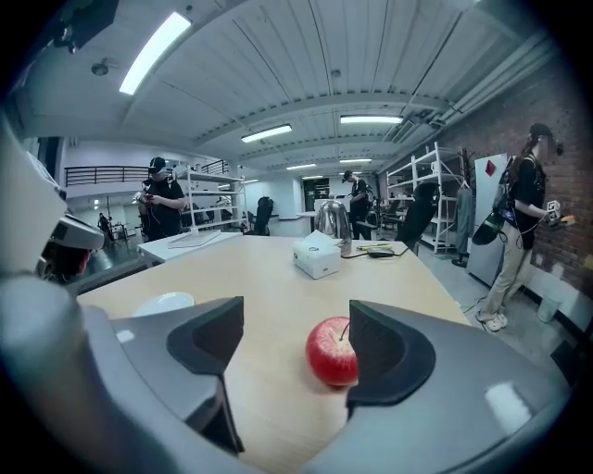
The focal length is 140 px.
The image puts point (326, 186) at a depth of 5.08 m.
Subtracting the depth of point (398, 120) from that of point (278, 182) gives 3.54 m.
Comparing point (338, 126) and point (350, 165), the smaller distance from the camera belongs to point (338, 126).
